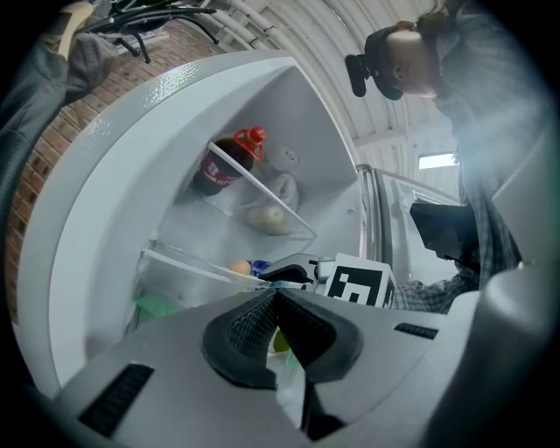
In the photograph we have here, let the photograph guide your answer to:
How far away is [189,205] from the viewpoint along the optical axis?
39.8 centimetres

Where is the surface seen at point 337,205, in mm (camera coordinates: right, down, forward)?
(209, -63, 451)

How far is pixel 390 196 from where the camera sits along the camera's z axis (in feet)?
1.126

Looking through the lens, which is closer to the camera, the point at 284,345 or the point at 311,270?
the point at 311,270

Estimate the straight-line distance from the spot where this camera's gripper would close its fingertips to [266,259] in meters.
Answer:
0.454

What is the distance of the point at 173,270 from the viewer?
336mm

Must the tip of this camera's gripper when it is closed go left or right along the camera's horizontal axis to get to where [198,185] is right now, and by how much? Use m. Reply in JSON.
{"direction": "left", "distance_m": 0.261}

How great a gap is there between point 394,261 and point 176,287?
0.635 metres

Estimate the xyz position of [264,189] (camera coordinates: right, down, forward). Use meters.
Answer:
(-0.032, -0.072, 0.282)

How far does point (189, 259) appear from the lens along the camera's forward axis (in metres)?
0.378

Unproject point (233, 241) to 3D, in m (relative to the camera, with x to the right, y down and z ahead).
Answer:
(-0.184, 0.078, 0.507)

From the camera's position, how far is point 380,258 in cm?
28.7

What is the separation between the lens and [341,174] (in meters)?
0.438

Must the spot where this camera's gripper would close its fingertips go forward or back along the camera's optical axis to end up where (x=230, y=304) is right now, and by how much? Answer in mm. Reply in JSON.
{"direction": "back", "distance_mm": 34}

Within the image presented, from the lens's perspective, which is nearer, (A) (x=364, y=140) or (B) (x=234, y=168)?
(B) (x=234, y=168)

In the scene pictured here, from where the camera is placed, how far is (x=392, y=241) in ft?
0.948

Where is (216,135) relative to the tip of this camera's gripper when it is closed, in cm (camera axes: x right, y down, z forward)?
(-12.9, -22.2, 10.4)

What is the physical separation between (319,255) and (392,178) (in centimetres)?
37.8

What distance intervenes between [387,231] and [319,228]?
0.216m

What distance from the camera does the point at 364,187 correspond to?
0.415m

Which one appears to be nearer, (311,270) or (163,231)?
(311,270)

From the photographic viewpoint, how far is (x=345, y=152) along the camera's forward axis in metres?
0.363

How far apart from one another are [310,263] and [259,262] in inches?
12.00

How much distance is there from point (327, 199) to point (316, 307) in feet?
1.551

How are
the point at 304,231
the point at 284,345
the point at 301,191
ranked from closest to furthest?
1. the point at 284,345
2. the point at 304,231
3. the point at 301,191

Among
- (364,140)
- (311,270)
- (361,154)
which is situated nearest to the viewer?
(311,270)

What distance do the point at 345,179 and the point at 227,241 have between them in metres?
0.509
